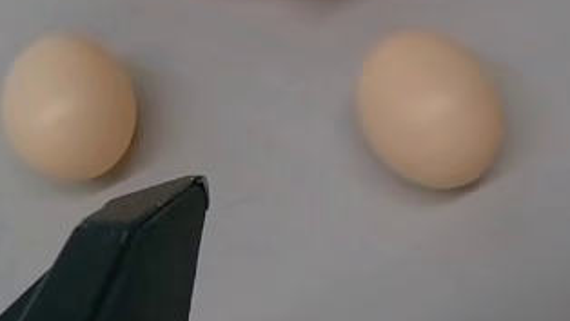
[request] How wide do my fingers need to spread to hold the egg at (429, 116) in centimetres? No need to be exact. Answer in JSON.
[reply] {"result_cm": 4}
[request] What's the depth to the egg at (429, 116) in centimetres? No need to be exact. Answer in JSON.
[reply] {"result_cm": 19}
